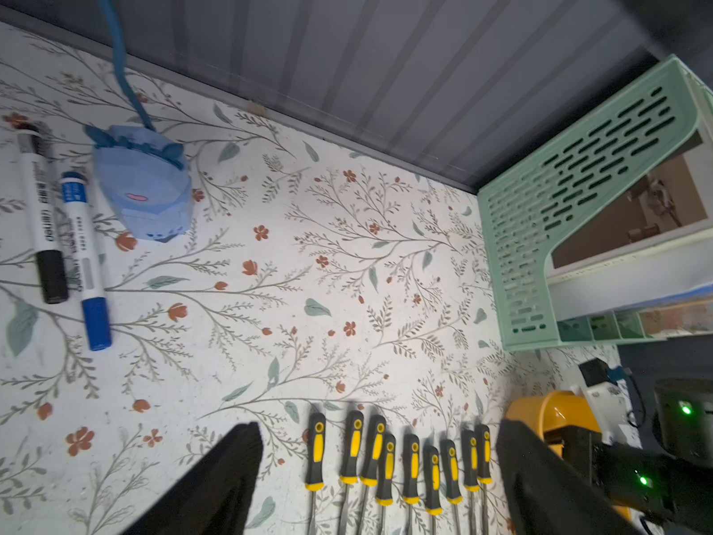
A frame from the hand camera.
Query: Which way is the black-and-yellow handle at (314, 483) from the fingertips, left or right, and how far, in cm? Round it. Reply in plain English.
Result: Taken left-right from the claw, the black-and-yellow handle at (314, 483) is located 6 centimeters to the left.
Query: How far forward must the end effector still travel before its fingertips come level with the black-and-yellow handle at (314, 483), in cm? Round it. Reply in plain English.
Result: The axial distance from the jaws to the black-and-yellow handle at (314, 483) is 10 centimeters.
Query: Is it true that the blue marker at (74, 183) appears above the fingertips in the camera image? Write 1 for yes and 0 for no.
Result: 1.
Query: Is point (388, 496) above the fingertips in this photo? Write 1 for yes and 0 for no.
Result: 0.
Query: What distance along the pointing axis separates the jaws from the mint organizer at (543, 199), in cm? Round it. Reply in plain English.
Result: Along the gripper's pointing direction, the mint organizer at (543, 199) lies ahead of the fingertips by 35 centimeters.
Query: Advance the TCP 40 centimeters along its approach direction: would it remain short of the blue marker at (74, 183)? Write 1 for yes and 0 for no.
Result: 0
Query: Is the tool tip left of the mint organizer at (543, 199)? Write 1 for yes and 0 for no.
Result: 1
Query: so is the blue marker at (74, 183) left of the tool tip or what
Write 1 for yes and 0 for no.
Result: 1
